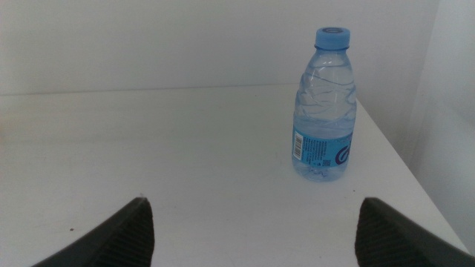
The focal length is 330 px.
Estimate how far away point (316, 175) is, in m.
0.386
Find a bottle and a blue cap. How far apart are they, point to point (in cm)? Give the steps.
Bottle: pixel (325, 97), depth ≈ 33.8 cm
Blue cap: pixel (332, 39), depth ≈ 30.9 cm
Offset across the image ≈ 5.0 cm
Depth offset = 33.8 - 30.9 = 2.9 cm
Total distance = √(offset across the image² + depth offset²) = √(5.0² + 2.9²) = 5.8 cm
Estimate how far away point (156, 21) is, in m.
0.566
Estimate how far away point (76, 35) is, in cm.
57.4
